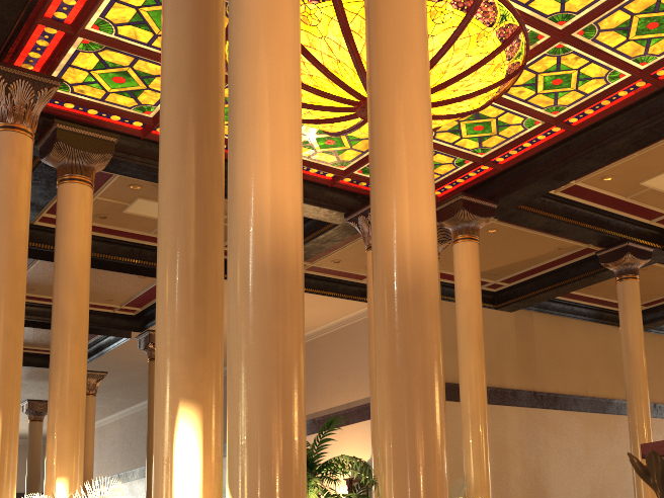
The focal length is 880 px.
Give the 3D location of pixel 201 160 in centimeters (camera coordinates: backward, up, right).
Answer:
(-500, 46, -69)

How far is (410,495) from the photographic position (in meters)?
4.13

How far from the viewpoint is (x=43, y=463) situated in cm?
3401

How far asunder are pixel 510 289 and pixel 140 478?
1504 centimetres

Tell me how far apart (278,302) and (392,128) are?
129 cm

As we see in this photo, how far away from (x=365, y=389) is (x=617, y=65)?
10033 mm

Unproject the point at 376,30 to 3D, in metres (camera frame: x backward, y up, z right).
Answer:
(-5.03, 1.17, 0.24)

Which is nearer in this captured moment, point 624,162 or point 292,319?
point 292,319

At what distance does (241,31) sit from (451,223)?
7.57 meters

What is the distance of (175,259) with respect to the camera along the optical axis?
480 centimetres

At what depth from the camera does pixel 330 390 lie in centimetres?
1881

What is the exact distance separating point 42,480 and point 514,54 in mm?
29934

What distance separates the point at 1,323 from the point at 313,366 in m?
11.8

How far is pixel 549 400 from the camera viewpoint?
671 inches

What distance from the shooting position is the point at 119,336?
18.2m

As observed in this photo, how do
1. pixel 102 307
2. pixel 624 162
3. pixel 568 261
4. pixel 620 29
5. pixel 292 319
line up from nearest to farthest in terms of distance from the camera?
pixel 292 319, pixel 620 29, pixel 624 162, pixel 568 261, pixel 102 307

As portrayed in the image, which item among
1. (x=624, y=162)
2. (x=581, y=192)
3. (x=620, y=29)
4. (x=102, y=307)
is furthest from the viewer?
(x=102, y=307)

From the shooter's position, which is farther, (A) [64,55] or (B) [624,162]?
(B) [624,162]

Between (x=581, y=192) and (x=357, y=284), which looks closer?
(x=581, y=192)

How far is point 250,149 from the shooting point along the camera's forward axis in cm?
425

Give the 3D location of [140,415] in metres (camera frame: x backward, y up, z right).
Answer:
(-27.62, -5.15, -5.79)

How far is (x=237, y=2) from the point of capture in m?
4.54

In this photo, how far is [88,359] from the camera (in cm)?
2029
